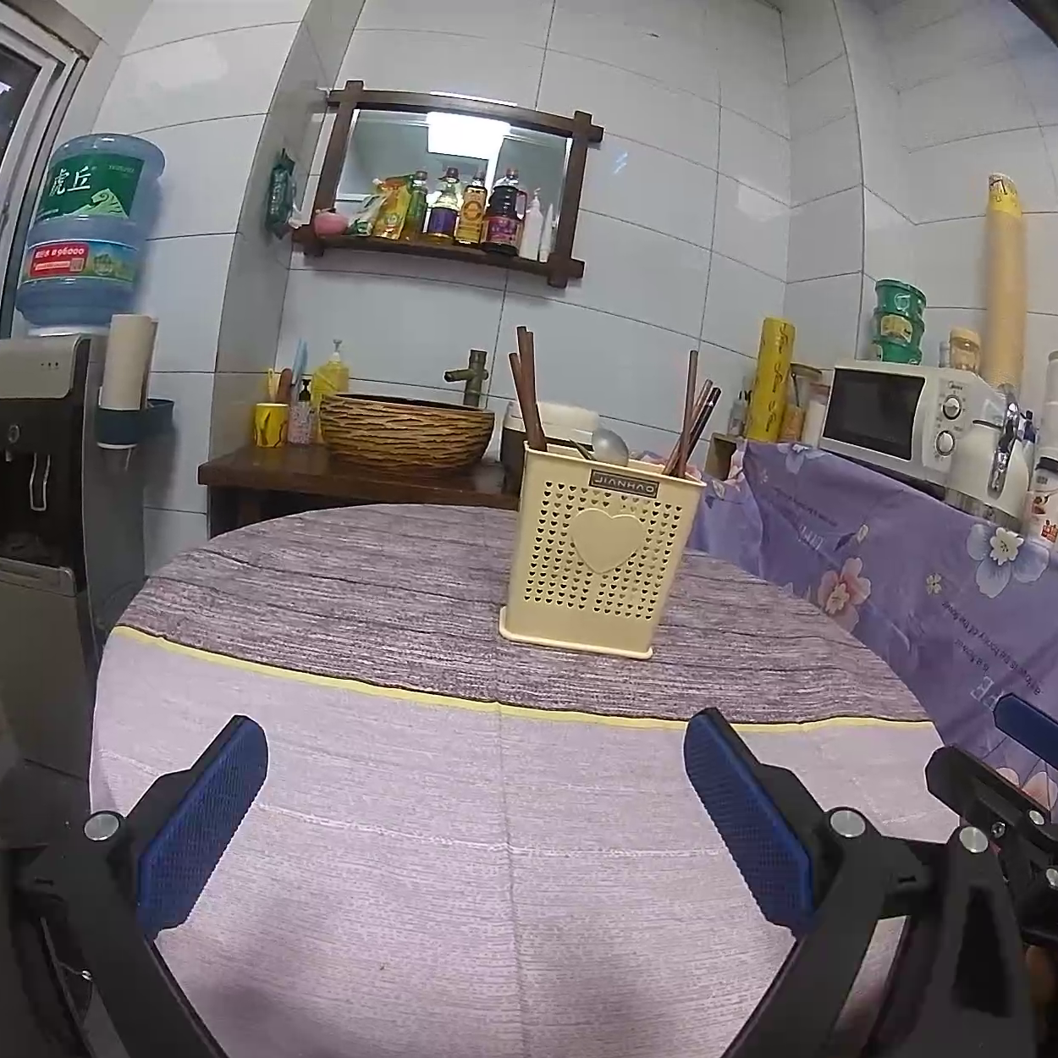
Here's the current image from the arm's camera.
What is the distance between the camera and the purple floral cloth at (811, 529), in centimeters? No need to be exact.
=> It's about 96 cm away.
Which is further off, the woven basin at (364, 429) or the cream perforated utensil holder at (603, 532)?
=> the woven basin
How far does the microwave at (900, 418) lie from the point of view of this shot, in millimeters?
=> Its depth is about 790 mm.
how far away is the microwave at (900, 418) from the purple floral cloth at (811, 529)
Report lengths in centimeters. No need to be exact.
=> Around 33 cm, point to point.
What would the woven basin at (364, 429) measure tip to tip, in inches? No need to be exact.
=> 14 in.
